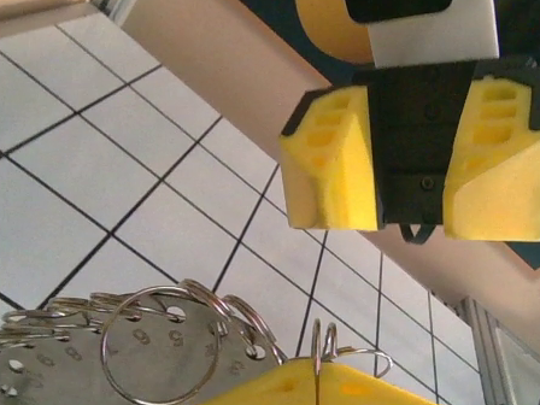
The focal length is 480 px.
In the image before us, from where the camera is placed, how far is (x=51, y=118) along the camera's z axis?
44.6 centimetres

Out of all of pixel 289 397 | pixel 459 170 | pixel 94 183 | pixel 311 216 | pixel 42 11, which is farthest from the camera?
pixel 42 11

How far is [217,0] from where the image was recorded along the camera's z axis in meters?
0.662

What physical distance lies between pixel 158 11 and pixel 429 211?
0.600m

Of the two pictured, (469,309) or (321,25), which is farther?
(469,309)

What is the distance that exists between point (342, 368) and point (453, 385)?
58.4cm

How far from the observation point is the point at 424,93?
0.189m

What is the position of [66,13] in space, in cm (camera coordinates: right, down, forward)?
(-23.7, -22.1, 58.0)

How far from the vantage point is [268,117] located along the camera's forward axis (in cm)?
72.5

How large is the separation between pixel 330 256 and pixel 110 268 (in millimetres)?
296

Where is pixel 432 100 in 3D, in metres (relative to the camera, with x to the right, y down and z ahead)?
(0.066, -0.041, 0.189)

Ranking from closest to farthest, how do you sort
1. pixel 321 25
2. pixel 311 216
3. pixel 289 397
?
pixel 289 397
pixel 311 216
pixel 321 25

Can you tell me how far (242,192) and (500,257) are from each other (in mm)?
465

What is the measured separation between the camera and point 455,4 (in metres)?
0.180

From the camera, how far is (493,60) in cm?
17.1

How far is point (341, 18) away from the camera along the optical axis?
640 millimetres

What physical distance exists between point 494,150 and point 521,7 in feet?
0.470

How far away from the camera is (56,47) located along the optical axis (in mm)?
516

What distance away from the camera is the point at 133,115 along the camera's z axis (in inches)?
20.69

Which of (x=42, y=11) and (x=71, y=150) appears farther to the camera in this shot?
(x=42, y=11)

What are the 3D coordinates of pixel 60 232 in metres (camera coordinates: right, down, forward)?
(-0.158, 0.023, 0.374)

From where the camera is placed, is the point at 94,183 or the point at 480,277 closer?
the point at 94,183

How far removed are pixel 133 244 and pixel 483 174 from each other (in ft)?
1.111
